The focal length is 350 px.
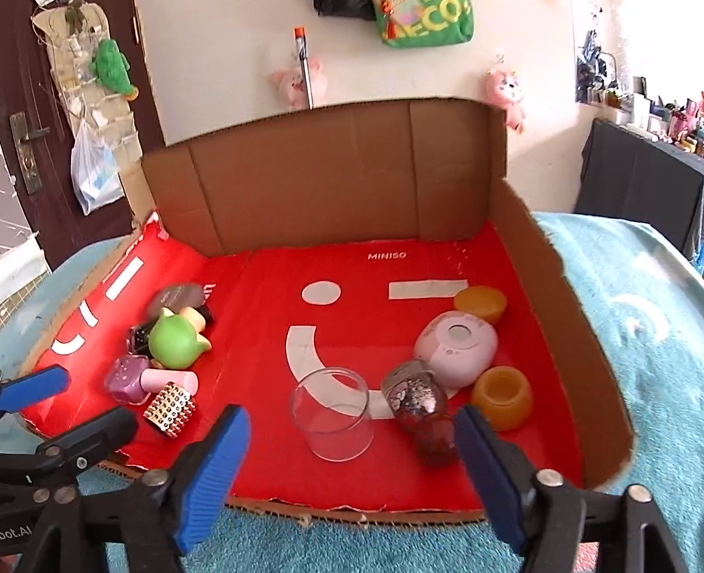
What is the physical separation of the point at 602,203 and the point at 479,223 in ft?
3.989

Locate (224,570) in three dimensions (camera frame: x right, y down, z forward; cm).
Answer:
(-6.3, 13.6, 11.6)

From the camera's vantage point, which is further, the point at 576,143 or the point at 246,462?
the point at 576,143

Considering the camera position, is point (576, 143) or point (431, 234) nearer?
point (431, 234)

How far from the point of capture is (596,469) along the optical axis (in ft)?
0.322

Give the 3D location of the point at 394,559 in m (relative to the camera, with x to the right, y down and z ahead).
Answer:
(0.020, 0.122, 0.118)

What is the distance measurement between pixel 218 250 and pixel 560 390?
345 millimetres

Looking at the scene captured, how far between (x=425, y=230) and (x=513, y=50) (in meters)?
1.190

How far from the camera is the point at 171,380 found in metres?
0.197

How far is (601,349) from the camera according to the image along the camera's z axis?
11.1 cm

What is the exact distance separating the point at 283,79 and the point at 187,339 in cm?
118.0

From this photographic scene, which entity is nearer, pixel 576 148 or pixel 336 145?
pixel 336 145

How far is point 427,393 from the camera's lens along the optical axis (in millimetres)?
161

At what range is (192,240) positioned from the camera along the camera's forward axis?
0.355m

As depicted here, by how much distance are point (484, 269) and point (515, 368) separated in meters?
0.120

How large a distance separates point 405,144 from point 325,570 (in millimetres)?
303

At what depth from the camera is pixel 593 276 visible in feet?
0.872

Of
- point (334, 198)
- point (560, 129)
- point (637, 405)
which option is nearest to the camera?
point (637, 405)

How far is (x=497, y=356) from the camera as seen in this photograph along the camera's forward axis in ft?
0.654

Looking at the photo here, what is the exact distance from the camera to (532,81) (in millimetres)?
1021

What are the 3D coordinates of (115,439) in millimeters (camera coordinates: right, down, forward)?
(-104, 64, 113)

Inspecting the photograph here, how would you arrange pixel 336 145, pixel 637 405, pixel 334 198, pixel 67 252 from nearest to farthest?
pixel 637 405
pixel 336 145
pixel 334 198
pixel 67 252

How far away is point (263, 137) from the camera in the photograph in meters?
0.284
